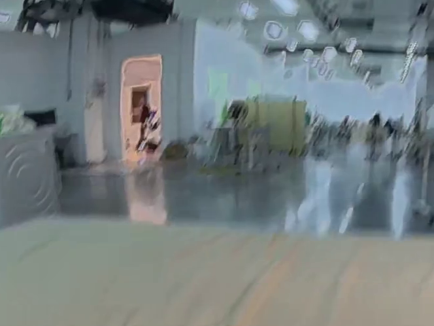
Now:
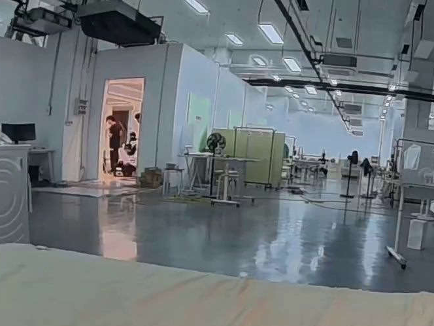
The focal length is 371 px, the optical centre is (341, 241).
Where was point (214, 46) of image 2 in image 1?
[228, 19]
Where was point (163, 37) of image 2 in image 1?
[175, 15]
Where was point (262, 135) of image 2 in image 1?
[283, 102]
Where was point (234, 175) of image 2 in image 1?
[257, 142]
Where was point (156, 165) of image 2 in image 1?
[179, 139]
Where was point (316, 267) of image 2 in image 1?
[346, 227]
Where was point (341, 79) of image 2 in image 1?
[359, 43]
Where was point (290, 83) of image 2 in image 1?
[307, 50]
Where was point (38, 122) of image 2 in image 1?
[58, 108]
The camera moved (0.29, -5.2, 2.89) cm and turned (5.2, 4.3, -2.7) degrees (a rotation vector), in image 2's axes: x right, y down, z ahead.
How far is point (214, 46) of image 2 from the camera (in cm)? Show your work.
Same point in image 1: (228, 19)
Lens distortion: too large to triangulate
Depth ≈ 711.7 cm
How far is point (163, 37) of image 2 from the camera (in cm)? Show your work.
Same point in image 1: (175, 15)
Lens distortion: too large to triangulate
Depth ≈ 628.7 cm
